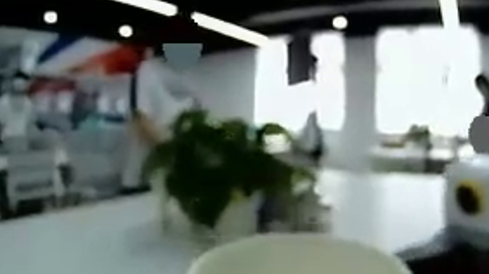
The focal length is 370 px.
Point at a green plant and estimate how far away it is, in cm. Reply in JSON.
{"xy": [214, 162], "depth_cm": 73.0}
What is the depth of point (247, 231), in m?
0.838
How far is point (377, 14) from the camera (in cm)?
543.2
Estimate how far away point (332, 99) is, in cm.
582.3
